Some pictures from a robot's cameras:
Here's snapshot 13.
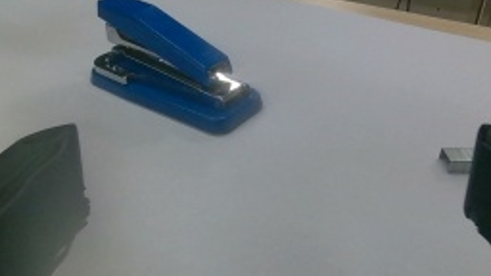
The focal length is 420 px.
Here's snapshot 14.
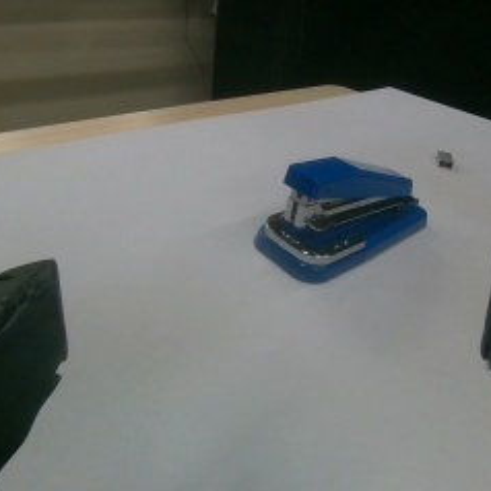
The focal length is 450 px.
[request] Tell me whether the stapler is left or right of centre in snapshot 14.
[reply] right
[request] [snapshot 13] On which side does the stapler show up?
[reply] left
